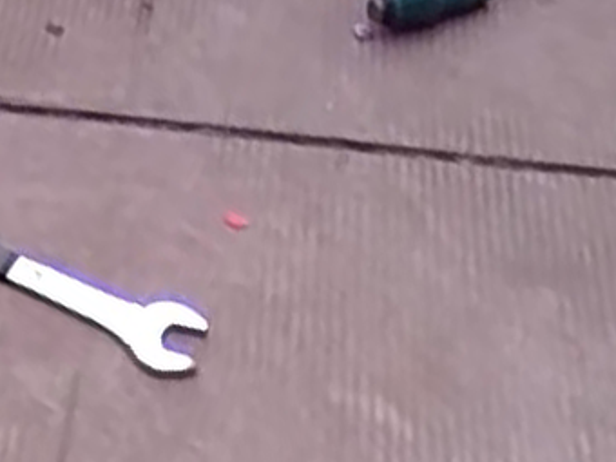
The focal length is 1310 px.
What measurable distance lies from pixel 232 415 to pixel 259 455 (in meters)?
0.028

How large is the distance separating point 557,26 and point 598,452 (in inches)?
12.35

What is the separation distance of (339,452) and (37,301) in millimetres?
181

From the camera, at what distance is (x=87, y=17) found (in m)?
0.850

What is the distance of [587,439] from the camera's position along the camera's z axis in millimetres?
703

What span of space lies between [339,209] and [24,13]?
0.258 metres

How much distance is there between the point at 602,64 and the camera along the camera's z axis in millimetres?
859

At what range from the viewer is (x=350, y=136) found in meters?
0.828

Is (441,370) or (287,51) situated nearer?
(441,370)

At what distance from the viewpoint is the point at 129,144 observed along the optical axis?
0.787 metres

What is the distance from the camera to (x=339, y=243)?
765mm

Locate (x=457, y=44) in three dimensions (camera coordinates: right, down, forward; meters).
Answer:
(0.102, -0.128, 0.921)

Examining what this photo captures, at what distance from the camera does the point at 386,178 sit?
0.806 meters

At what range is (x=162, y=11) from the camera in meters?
0.879

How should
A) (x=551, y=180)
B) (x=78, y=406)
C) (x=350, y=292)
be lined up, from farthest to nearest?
1. (x=551, y=180)
2. (x=350, y=292)
3. (x=78, y=406)

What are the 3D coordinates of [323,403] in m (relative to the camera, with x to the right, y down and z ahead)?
(0.008, 0.090, 0.690)

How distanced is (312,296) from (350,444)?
0.092 m

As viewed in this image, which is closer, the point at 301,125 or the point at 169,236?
the point at 169,236

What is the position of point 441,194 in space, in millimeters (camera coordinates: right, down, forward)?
(79, -22, 803)

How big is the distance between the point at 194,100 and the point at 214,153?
0.046 m

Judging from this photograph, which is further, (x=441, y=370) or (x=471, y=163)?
(x=471, y=163)

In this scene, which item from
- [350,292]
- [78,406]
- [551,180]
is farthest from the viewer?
[551,180]

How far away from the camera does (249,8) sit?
877 millimetres
